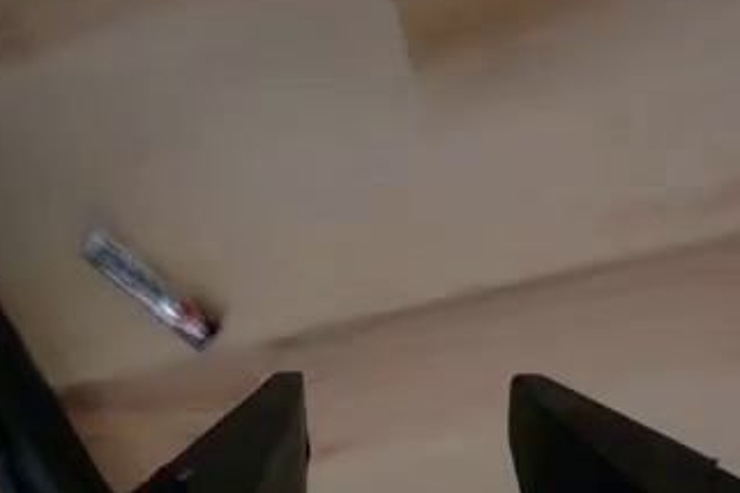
- Do you know how far the fingertips are from the silvery battery located at (174, 307)?
- 11.5 centimeters
